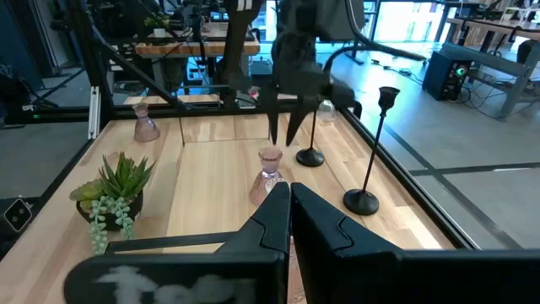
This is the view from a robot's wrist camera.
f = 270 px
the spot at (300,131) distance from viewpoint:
0.790 meters
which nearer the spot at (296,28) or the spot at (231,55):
the spot at (296,28)
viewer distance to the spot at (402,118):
2.843 meters
